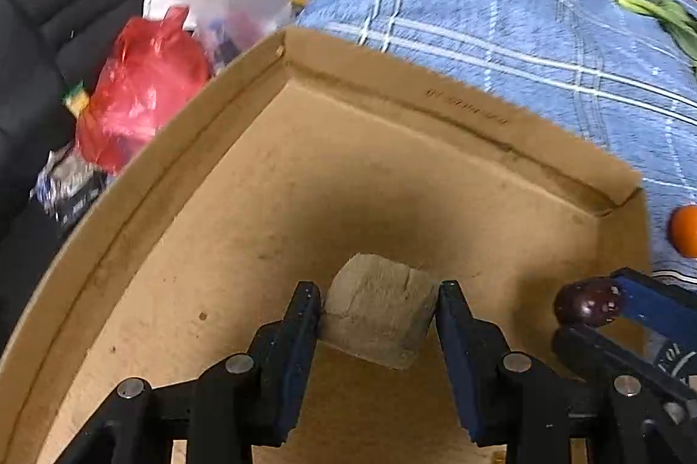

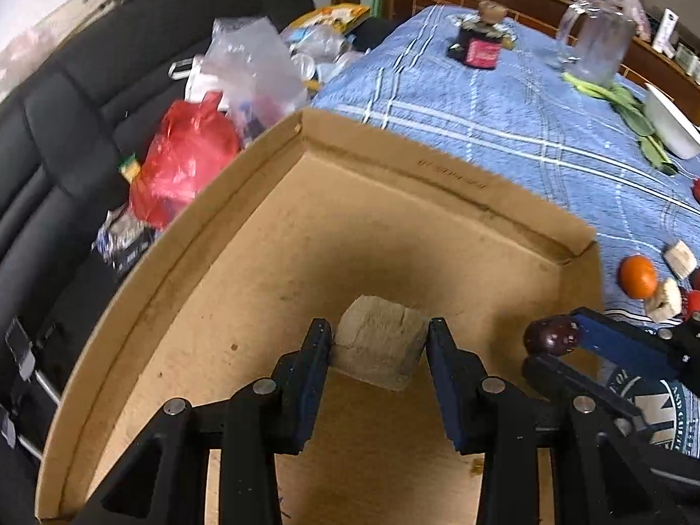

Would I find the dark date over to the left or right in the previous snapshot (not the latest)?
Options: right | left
right
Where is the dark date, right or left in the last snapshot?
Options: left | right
right
